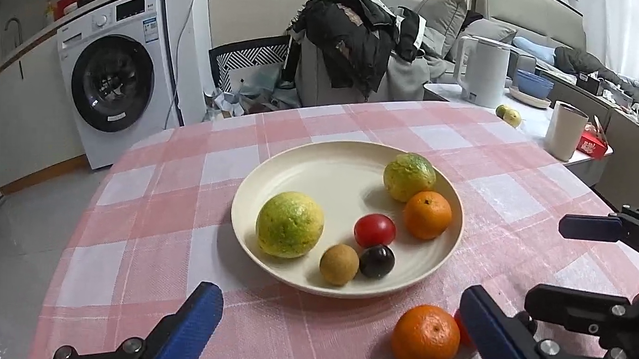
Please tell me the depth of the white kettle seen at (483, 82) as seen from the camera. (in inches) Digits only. 30
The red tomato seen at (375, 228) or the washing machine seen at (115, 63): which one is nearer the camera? red tomato
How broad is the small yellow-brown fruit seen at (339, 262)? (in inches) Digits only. 1
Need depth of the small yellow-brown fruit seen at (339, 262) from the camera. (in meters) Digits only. 0.18
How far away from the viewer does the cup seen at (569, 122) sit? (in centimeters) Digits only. 50
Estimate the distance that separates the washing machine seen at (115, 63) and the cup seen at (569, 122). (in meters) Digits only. 1.79
